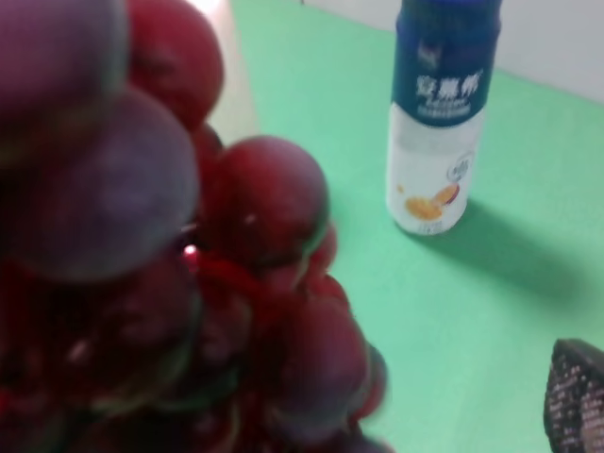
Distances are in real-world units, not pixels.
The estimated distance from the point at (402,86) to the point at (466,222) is 5 inches.
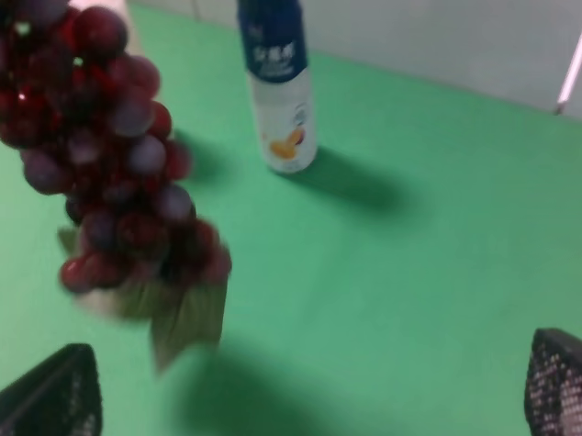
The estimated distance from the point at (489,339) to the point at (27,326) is 13 inches.
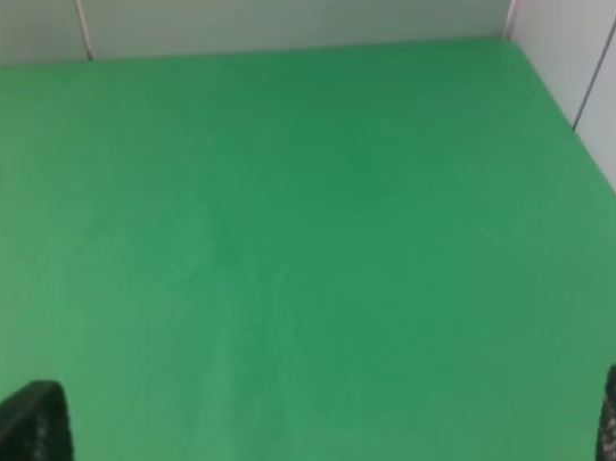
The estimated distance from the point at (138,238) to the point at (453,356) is 9 inches.
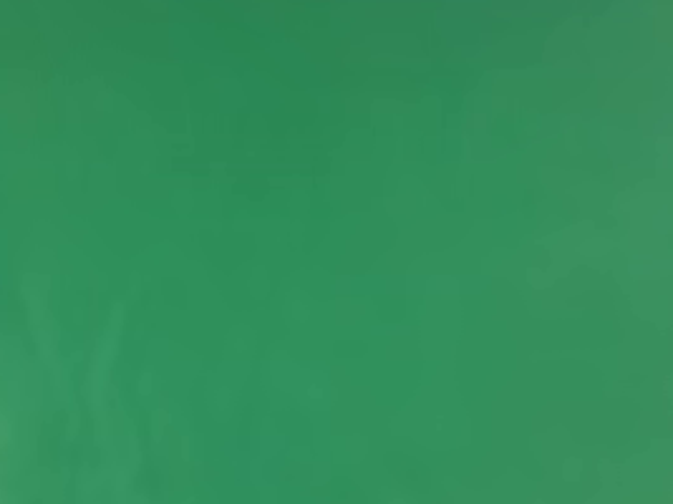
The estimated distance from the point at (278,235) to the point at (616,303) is 4 inches.
